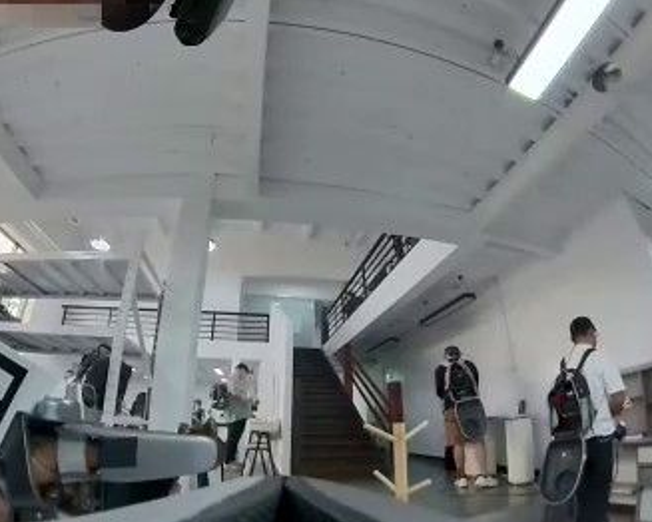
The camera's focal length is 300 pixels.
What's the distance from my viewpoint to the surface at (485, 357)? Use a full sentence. Looking through the camera, the surface at (485, 357) is about 4.09 m away.
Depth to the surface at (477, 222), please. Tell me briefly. The depth at the surface at (477, 222) is 2.92 m.
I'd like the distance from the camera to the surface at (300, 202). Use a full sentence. The surface at (300, 202) has a depth from the camera of 2.55 m.
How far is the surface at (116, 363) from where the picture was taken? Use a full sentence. The surface at (116, 363) lies at roughly 1.17 m from the camera.
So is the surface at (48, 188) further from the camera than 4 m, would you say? nope
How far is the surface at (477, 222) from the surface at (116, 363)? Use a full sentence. The distance from the surface at (477, 222) to the surface at (116, 363) is 3.16 m.
